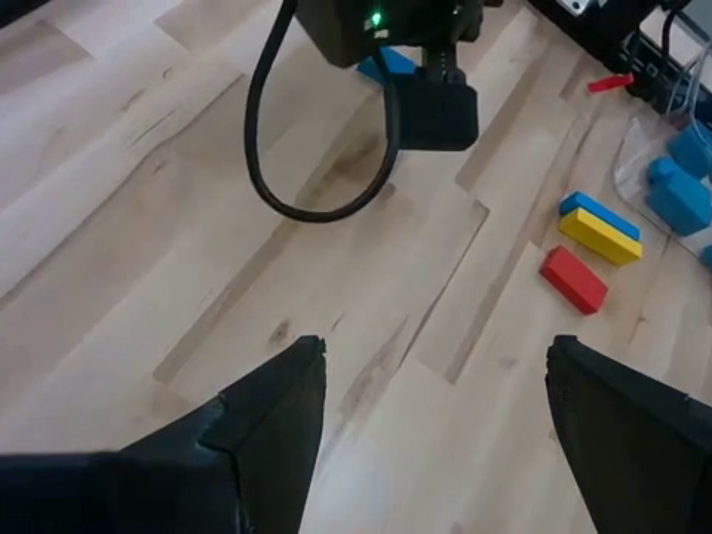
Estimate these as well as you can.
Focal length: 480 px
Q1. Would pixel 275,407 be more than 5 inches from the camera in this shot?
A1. No

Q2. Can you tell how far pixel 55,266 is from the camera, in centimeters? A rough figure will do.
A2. Maybe 31 centimeters.

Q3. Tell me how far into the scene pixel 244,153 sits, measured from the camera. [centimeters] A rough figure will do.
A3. It's roughly 37 centimeters from the lens.

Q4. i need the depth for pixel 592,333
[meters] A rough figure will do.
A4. Its depth is about 0.41 meters.

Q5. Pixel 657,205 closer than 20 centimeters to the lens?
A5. No

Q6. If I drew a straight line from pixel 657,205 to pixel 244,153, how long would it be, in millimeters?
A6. Roughly 418 millimeters.

